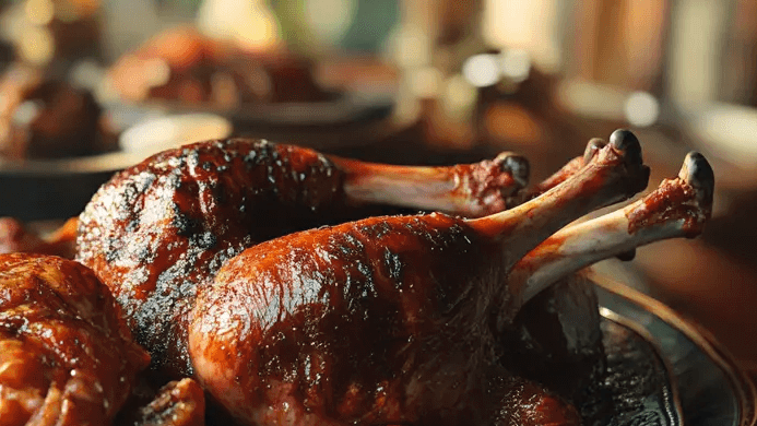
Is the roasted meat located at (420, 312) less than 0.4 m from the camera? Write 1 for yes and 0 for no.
0
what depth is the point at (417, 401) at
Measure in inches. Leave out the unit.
24.5
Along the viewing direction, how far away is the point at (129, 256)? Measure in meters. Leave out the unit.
0.669
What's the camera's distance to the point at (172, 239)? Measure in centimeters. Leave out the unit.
66.5
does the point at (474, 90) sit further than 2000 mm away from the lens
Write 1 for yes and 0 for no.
0
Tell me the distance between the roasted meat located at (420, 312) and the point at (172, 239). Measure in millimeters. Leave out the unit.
96
